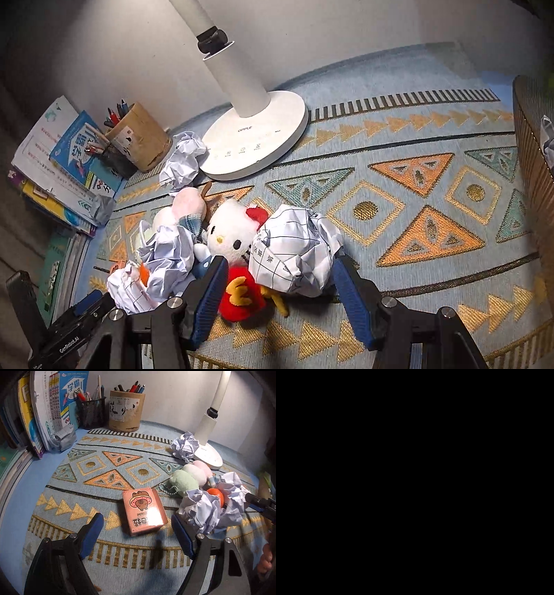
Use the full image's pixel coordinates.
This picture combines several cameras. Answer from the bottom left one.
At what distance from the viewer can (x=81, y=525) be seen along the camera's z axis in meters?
0.119

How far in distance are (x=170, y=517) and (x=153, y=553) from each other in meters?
0.057

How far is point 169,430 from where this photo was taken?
0.319 metres

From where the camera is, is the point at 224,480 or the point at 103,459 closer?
the point at 224,480

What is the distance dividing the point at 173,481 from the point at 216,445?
36.3 centimetres

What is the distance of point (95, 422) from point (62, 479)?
0.217m

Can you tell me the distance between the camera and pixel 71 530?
0.367ft

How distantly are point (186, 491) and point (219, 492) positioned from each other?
68 millimetres

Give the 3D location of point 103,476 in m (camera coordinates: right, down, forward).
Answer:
(-0.056, -0.016, 0.171)

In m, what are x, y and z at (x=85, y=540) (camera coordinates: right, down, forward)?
(-0.040, 0.042, 0.068)

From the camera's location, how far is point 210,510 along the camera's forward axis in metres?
0.102

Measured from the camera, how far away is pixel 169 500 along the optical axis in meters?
0.161

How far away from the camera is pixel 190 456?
211mm

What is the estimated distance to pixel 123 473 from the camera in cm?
18.1

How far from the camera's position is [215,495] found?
0.117m

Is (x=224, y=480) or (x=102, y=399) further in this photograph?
(x=102, y=399)

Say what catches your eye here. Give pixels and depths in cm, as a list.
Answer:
- pale blue woven mat (110, 467): 18.5 cm
- pink card box (144, 510): 12.3 cm

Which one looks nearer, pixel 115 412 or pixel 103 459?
pixel 103 459
